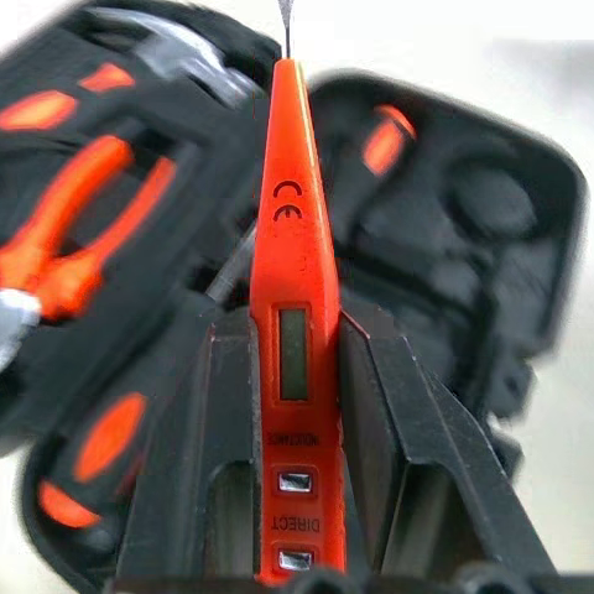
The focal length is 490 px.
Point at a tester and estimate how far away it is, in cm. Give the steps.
Location: (291, 248)
Edge pixels: (250, 293), (337, 291)
Size in the image = √((337 − 250)² + (293 − 291)²) = 87 px
True size ≈ 1.6 cm
Distance from the camera = focal length × true size ÷ size in the image = 490 × 1.6 ÷ 87 = 9.0 cm
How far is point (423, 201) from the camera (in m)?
0.213
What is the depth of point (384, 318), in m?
0.088
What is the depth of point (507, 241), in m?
0.206
